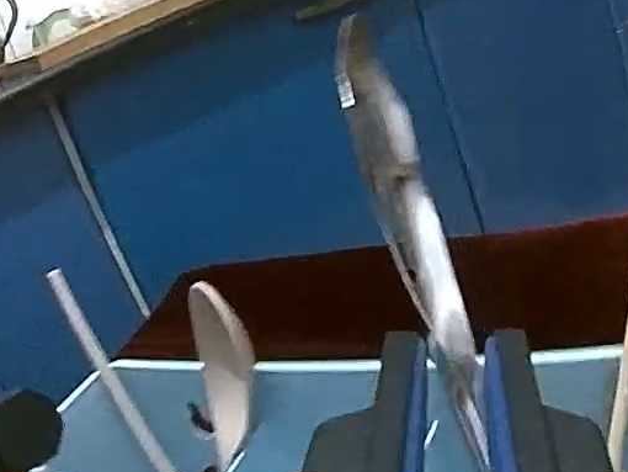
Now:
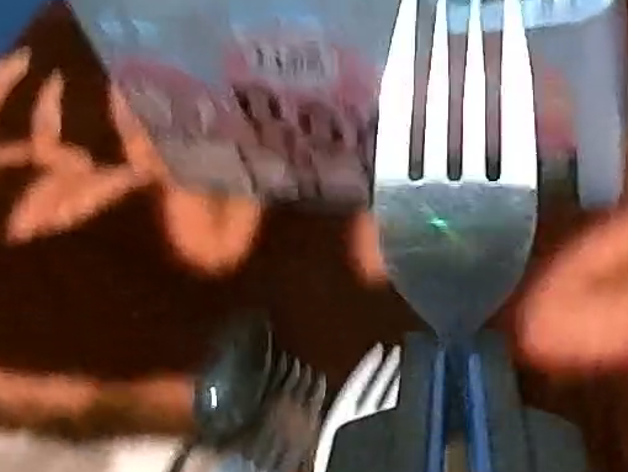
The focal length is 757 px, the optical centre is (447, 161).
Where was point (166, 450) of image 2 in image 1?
out of view
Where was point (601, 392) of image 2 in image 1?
out of view
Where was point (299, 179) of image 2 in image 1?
out of view
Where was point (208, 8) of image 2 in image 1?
out of view
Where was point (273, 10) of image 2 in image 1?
out of view
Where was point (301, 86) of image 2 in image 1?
out of view
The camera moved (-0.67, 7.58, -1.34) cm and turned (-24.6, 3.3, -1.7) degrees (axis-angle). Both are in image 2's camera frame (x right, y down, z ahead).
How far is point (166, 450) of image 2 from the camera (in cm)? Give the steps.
Same point in image 1: out of view, so can't triangulate
Estimated depth ~ 21.0 cm
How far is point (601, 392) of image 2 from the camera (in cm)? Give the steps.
Same point in image 1: out of view, so can't triangulate
Estimated depth ~ 19.3 cm
